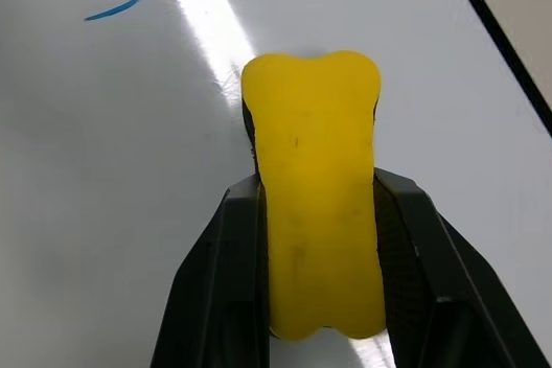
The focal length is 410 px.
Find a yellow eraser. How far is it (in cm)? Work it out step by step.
Location: (313, 106)
Endpoints: (310, 59), (318, 327)
Span in the image = sqrt((318 - 310)^2 + (327 - 59)^2) = 268 px
Real span ≈ 6.0 cm
Depth = focal length * real span / span in the image = 410 * 6.0 / 268 = 9.2 cm
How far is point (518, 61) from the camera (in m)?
0.138
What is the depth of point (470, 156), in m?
0.130
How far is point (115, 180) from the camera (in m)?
0.120
